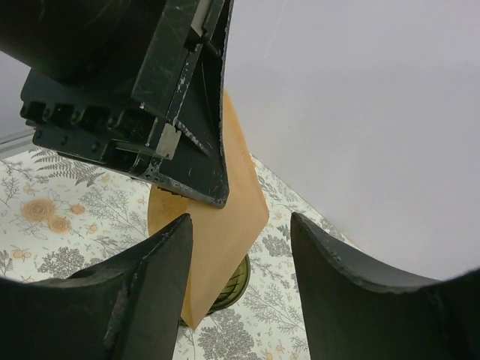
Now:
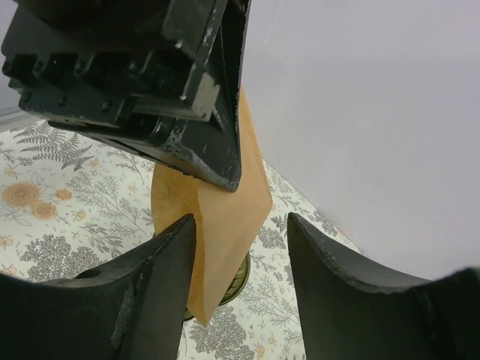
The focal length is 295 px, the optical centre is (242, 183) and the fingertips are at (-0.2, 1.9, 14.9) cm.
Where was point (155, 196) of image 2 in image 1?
[151, 211]
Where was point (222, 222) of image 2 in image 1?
[212, 235]
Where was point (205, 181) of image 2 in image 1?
[193, 199]
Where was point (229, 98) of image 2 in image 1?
[213, 127]
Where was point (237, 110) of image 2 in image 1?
[221, 137]
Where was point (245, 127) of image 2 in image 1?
[238, 146]
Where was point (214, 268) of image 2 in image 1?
[204, 279]
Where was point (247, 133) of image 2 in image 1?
[240, 151]
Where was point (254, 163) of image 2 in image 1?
[247, 179]
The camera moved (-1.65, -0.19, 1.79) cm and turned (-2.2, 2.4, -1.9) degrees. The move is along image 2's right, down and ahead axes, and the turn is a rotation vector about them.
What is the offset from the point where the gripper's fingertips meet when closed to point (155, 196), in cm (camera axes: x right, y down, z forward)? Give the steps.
In image 1: (151, 211)
Lens distortion: small
Corrected for the turn = (151, 211) rotated by (2.2, -2.4, 1.9) degrees = (137, 197)
Parallax in x = 137 - 155 = -18 px
Pixels from centre = 137 - 242 = -105 px
Depth = (focal length * move right - pixels from centre * move ahead) / parallax = (295 * (-1.65) - (-105) * 1.79) / (-18) = (-486.75 - (-187.95)) / (-18) = -298.8 / (-18) = 16.6 cm
Right of the camera = (x - centre x) * depth / focal length = (155 - 242) * 16.6 / 295 = -4.9 cm
Down from the camera = (y - centre y) * depth / focal length = (196 - 183) * 16.6 / 295 = 0.7 cm
Offset = (right, down, depth) - fingertips = (-4.9, 0.7, 16.6) - (-0.2, 1.9, 14.9) = (-4.7, -1.2, 1.7) cm
Would the fingertips close on that exact spot? no
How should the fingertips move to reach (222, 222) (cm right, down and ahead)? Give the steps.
In image 1: (212, 235)
Lens distortion: small
Corrected for the turn = (212, 235) rotated by (2.2, -2.4, 1.9) degrees = (198, 222)
Parallax in x = 198 - 222 = -24 px
Pixels from centre = 198 - 242 = -44 px
Depth = (focal length * move right - pixels from centre * move ahead) / parallax = (295 * (-1.65) - (-44) * 1.79) / (-24) = (-486.75 - (-78.76)) / (-24) = -407.99 / (-24) = 17.0 cm
Right of the camera = (x - centre x) * depth / focal length = (222 - 242) * 17.0 / 295 = -1.2 cm
Down from the camera = (y - centre y) * depth / focal length = (222 - 183) * 17.0 / 295 = 2.2 cm
Offset = (right, down, depth) - fingertips = (-1.2, 2.2, 17.0) - (-0.2, 1.9, 14.9) = (-1.0, 0.3, 2.1) cm
Would the fingertips close on that exact spot? maybe
